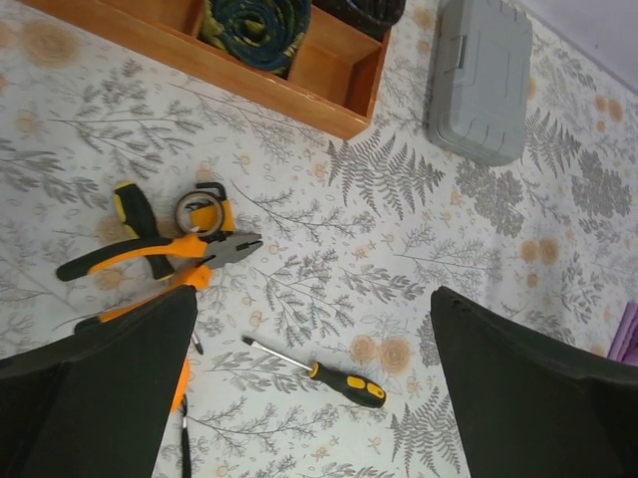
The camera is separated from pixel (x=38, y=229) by 30 cm.
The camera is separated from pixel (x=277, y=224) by 38 cm.
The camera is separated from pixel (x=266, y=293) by 37 cm.
